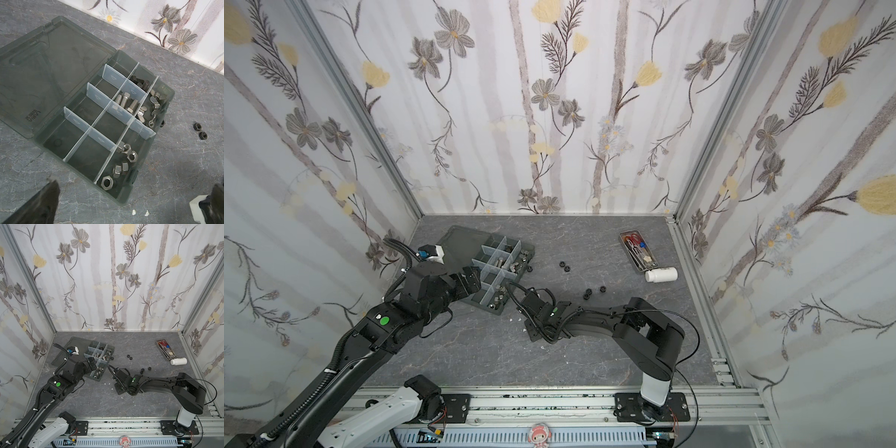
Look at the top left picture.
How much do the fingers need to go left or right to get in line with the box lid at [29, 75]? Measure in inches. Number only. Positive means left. 9.5
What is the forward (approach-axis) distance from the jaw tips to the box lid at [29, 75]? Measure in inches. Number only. 11.3
